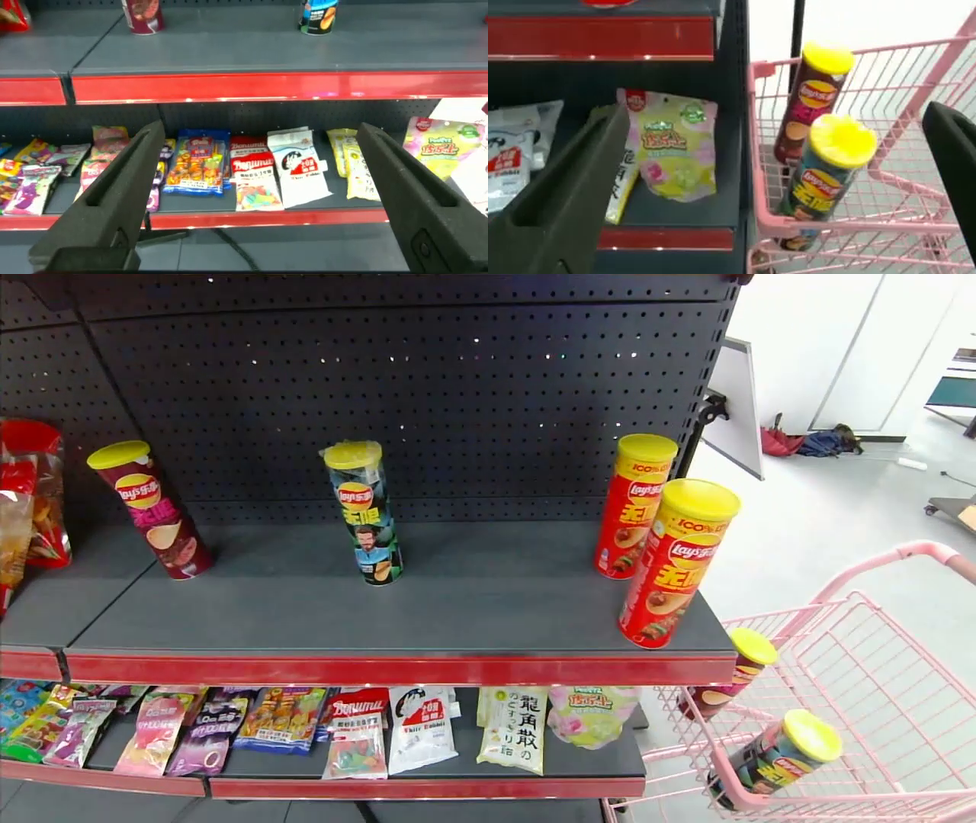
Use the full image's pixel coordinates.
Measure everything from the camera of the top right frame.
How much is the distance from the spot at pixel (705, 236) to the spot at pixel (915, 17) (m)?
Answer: My estimate is 2.037 meters.
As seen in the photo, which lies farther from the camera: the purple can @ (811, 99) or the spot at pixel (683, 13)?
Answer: I'd go with the purple can @ (811, 99).
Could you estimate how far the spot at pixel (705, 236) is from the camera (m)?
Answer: It's roughly 0.681 meters from the lens.
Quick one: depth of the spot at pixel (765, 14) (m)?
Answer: 2.038 meters, roughly.
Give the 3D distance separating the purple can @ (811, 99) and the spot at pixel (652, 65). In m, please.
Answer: 0.384 meters
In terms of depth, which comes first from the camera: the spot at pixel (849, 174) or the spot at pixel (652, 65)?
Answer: That would be the spot at pixel (849, 174).
